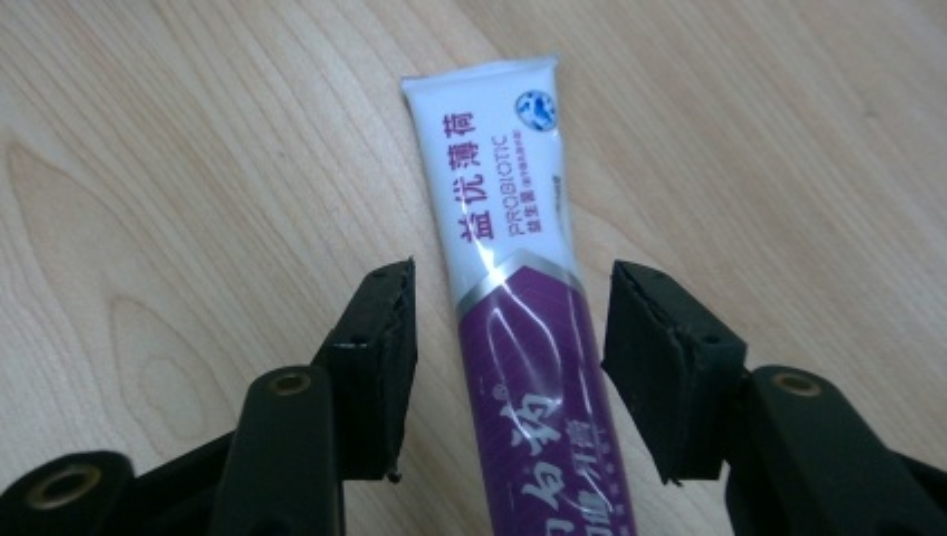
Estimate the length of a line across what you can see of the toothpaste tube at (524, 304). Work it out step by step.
Actual span ≈ 3.0 cm
Endpoints: (459, 316), (583, 295)
Apparent span = √((583 − 459)² + (316 − 295)²) = 126 px
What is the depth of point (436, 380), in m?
0.130
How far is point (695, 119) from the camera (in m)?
0.149
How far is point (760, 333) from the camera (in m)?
0.136
